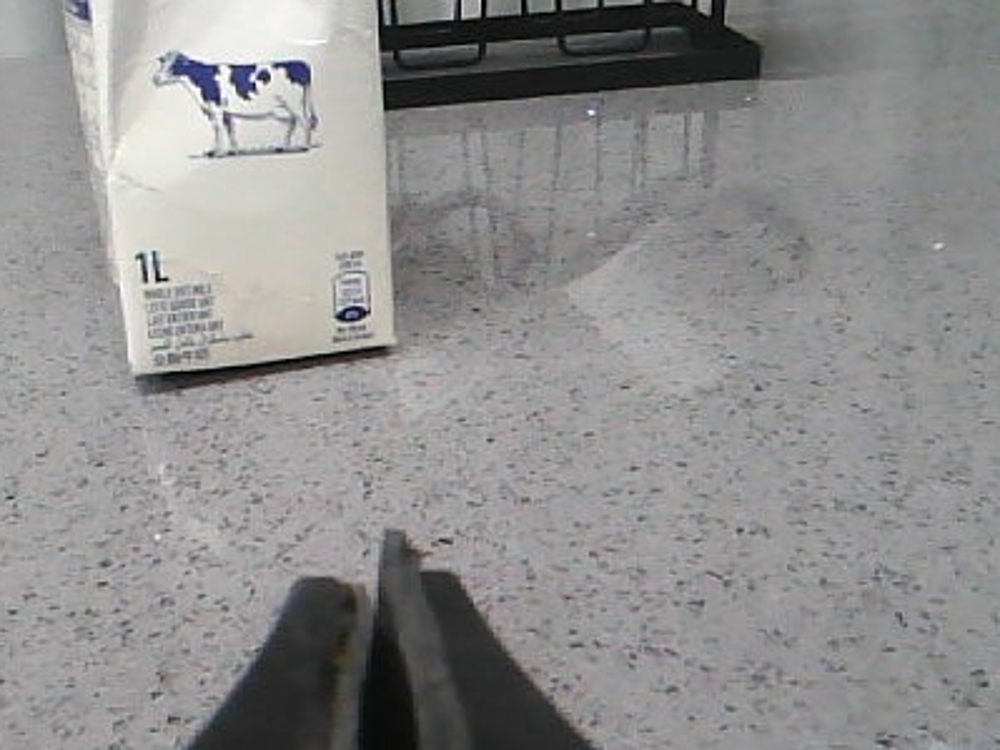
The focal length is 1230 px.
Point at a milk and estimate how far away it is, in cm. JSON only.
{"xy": [231, 106], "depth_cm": 30.5}
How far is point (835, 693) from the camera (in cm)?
21.4
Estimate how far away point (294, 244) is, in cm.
32.3
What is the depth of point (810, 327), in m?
0.343
